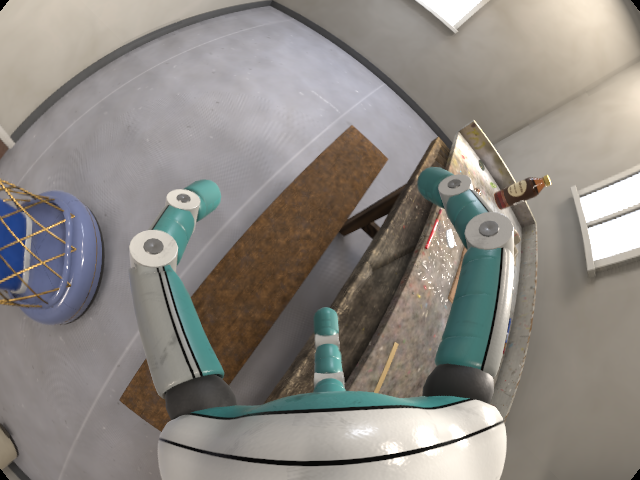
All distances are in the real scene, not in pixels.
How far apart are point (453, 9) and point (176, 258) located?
2.267 metres

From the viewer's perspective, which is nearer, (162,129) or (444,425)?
(444,425)

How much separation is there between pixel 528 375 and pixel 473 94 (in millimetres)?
2078

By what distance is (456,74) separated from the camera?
1.433 meters

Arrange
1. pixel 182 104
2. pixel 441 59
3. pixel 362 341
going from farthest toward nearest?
pixel 441 59 > pixel 182 104 > pixel 362 341

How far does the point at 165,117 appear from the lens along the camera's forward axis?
0.981 meters

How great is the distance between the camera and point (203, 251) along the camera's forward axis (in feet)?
3.094

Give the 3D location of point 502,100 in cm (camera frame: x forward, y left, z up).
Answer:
(133.7, -154.8, 118.3)

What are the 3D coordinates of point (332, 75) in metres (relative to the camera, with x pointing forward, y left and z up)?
(1.593, -0.101, 1.328)

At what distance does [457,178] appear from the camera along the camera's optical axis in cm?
9.2

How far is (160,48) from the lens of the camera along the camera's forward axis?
3.384 feet

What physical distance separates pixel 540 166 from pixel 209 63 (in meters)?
2.297

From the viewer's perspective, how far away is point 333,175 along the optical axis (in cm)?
79.4

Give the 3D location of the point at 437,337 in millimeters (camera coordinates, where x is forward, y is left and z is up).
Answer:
(393, -227, -189)

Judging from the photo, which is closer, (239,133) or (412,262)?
(412,262)

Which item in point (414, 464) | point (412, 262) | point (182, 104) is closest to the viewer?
point (414, 464)

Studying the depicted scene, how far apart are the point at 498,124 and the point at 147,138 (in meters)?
2.614

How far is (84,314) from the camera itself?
0.629 m

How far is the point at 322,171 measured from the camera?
78.0cm

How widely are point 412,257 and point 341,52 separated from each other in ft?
7.440

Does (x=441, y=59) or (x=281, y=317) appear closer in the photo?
(x=281, y=317)

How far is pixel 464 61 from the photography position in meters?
1.298

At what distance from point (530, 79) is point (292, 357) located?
2.557 m
